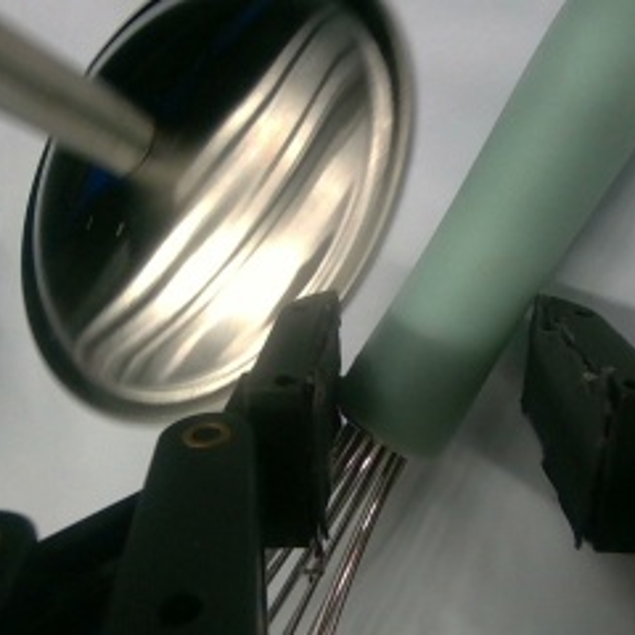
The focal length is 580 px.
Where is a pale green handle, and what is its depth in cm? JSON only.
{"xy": [617, 46], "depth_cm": 9.5}
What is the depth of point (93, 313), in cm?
17.1
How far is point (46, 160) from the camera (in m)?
0.196
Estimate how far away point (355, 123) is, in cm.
14.0
